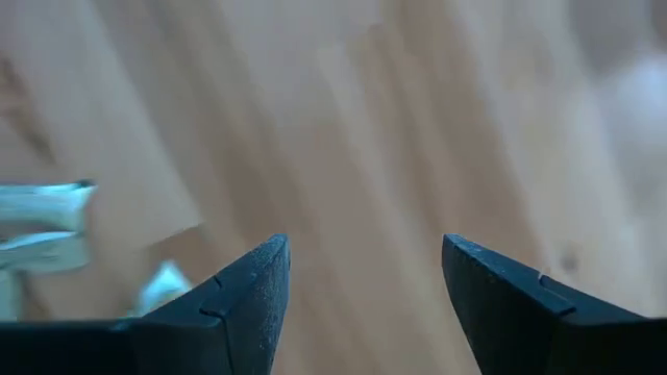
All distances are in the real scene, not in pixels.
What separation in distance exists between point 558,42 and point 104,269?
269mm

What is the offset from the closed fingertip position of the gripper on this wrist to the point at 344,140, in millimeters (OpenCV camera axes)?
(-8, -44, 68)

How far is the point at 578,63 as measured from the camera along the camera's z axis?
0.187 metres

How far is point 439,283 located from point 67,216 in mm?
197

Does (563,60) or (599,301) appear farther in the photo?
(563,60)

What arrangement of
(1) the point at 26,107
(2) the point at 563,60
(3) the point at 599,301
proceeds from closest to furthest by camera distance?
(3) the point at 599,301 < (1) the point at 26,107 < (2) the point at 563,60

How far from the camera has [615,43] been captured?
188 mm

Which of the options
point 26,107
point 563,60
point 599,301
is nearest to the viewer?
point 599,301

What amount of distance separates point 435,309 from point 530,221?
0.075 meters

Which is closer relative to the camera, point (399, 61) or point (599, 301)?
point (599, 301)

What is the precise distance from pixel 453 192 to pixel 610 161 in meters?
0.097

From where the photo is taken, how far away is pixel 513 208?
7.57 inches

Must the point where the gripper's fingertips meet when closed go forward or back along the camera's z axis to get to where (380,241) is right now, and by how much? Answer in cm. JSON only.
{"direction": "forward", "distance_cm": 7.6}

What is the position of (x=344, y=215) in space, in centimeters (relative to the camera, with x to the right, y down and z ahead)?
(0.3, 1.4, 18.2)

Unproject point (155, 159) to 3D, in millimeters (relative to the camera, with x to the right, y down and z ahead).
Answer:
(-91, -14, 168)

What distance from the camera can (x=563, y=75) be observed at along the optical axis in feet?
0.612

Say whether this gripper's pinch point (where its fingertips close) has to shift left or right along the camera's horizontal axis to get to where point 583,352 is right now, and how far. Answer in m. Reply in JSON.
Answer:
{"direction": "right", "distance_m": 0.028}

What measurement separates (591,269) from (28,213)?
308 mm

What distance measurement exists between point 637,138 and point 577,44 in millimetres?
66

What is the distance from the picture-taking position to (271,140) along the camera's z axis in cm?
17.3

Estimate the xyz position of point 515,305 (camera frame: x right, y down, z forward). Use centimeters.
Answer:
(3.6, 2.4, 6.9)

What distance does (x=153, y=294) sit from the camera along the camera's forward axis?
0.175 metres

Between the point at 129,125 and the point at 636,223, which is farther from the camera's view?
the point at 636,223

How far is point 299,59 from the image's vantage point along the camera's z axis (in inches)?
6.71

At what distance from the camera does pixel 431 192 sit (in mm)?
186

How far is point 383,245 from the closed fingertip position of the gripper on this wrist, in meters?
0.079

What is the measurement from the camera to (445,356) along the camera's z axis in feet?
0.649
